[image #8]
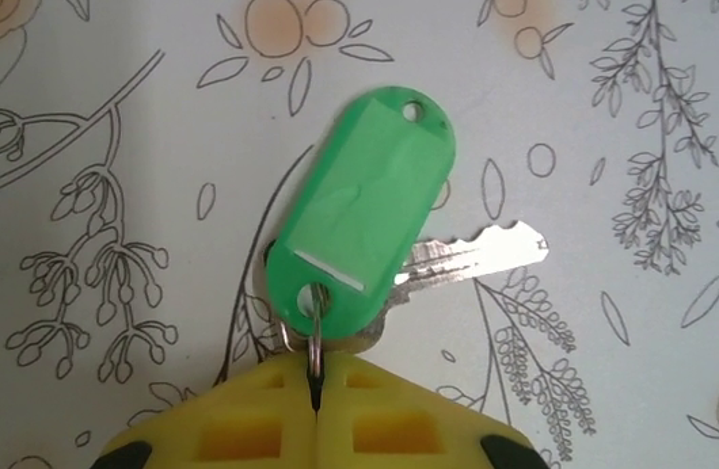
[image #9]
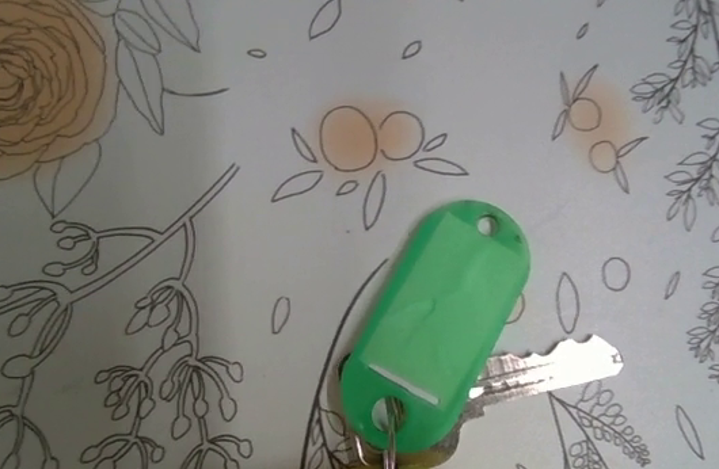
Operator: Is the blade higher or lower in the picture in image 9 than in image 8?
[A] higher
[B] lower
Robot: B
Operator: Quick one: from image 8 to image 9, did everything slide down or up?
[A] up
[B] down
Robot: B
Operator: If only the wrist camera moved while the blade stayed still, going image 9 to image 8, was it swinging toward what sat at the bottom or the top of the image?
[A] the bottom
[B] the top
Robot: A
